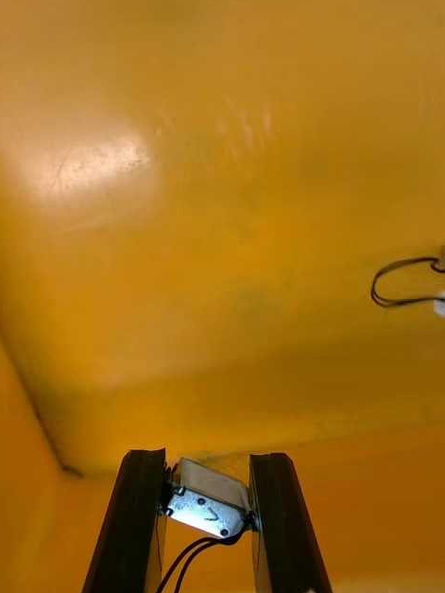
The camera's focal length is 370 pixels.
<question>distance from camera to pixel (336, 486)?</question>
<answer>169 mm.</answer>
<question>distance from camera to pixel (9, 151)?</question>
<answer>143 mm.</answer>
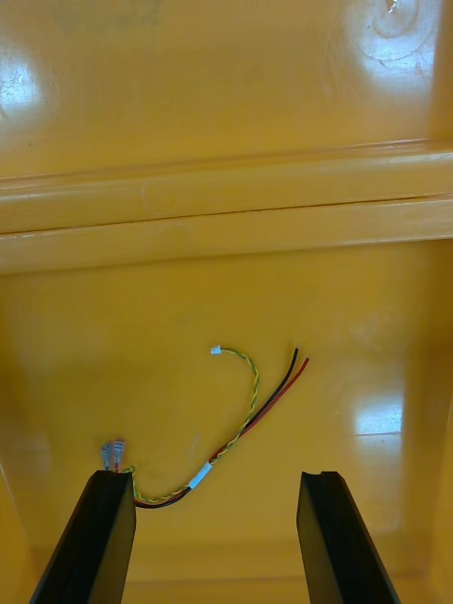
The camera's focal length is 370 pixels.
<question>distance from camera to pixel (346, 181)?</question>
<answer>130 mm.</answer>
<question>distance from camera to pixel (24, 578)?</question>
<answer>278 mm.</answer>
